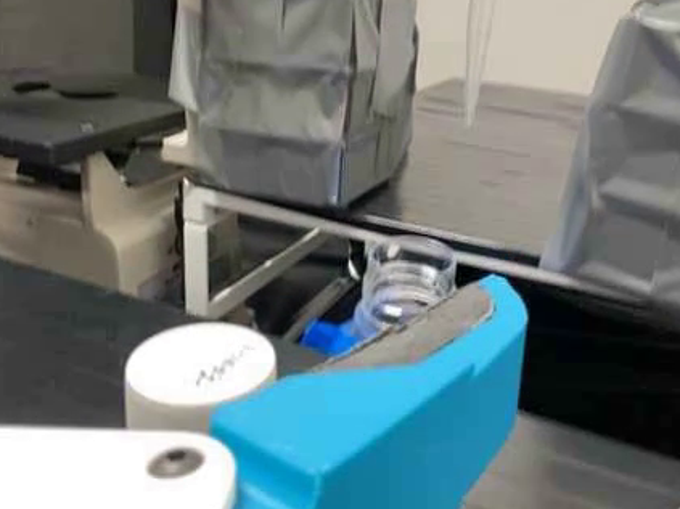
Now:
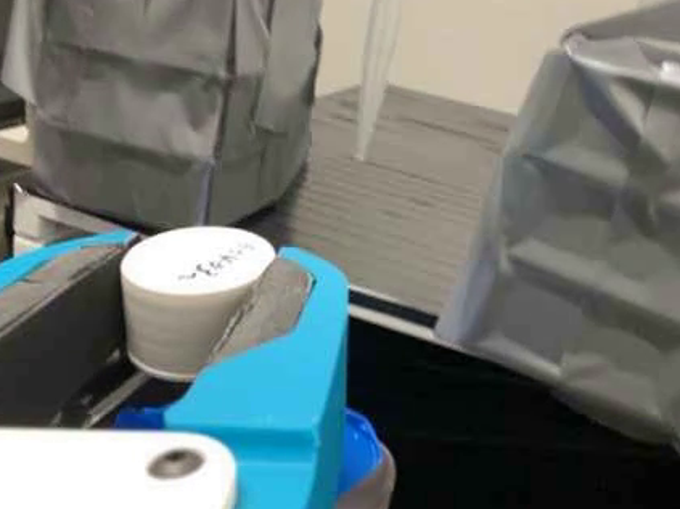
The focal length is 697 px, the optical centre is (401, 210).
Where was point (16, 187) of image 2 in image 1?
[184, 180]
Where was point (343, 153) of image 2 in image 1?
[441, 137]
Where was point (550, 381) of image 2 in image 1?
[643, 297]
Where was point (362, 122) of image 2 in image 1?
[468, 94]
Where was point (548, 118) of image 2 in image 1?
[624, 72]
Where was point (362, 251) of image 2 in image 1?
[468, 212]
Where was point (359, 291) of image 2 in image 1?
[469, 242]
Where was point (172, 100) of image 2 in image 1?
[307, 95]
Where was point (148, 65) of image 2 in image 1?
[287, 69]
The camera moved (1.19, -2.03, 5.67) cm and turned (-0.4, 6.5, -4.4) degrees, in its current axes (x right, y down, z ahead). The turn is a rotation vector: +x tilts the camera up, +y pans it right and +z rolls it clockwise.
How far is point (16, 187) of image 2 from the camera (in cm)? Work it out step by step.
Same point in image 1: (184, 180)
Lens distortion: too large to triangulate
Depth ≈ 33.0 cm
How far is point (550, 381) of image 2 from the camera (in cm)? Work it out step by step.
Same point in image 1: (643, 297)
Lens distortion: small
Without the rotation = (643, 297) rotated by (0.4, -6.5, 4.4) degrees = (550, 304)
Shift in y = 304 − 381 = -77 px
Pixels from centre = 304 − 210 = 94 px
Depth = (focal length × move down − pixels from centre × move ahead) / shift = (697 × (-2.03) − 94 × 5.67) / (-77) = (-1414.91 − 532.98) / (-77) = -1947.89 / (-77) = 25.3 cm
